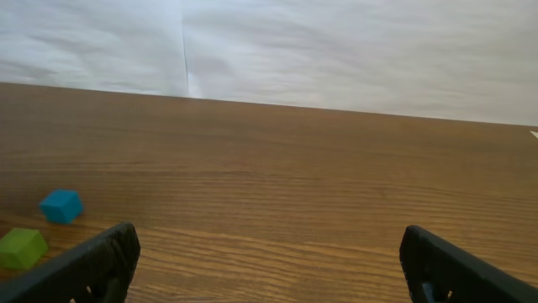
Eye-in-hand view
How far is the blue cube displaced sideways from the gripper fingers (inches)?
Roughly 9.2 inches left.
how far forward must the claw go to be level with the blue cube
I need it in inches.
Looks like 6.4 inches.
